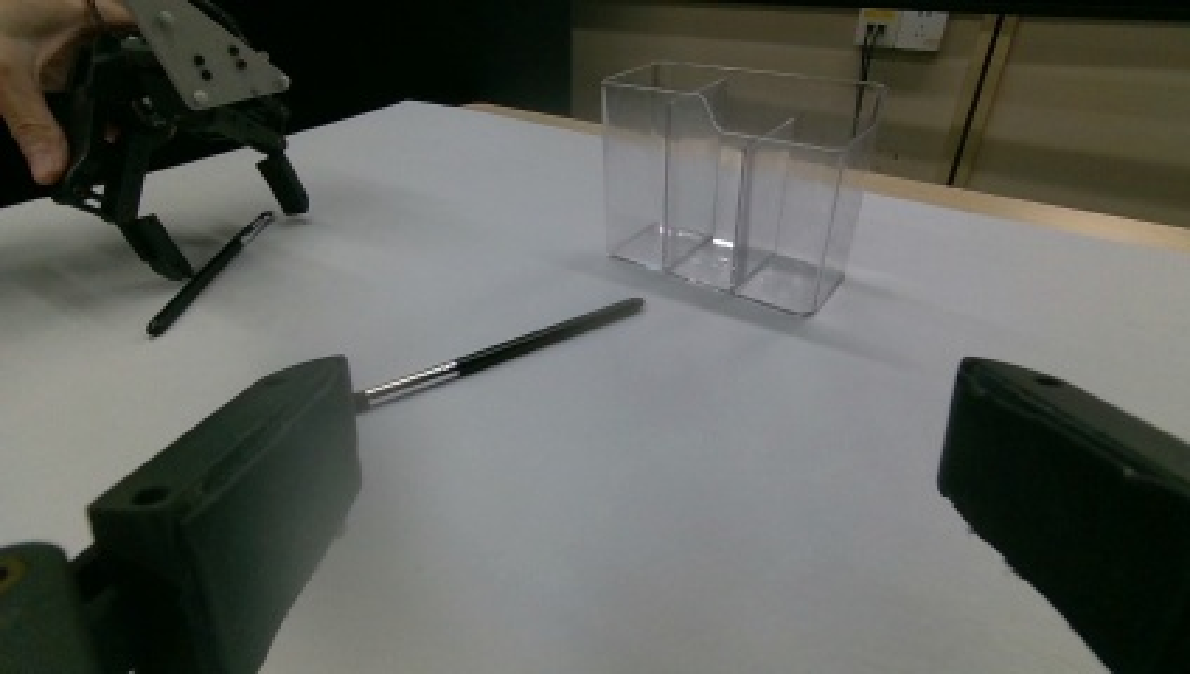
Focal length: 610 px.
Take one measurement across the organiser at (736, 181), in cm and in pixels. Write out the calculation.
Real span: about 11.6 cm
Opposite edges: (707, 287), (747, 69)
Apparent span = sqrt((747 - 707)^2 + (287 - 69)^2) = 222 px
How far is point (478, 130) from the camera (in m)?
0.595
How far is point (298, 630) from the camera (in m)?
0.179
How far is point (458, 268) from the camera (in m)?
0.362
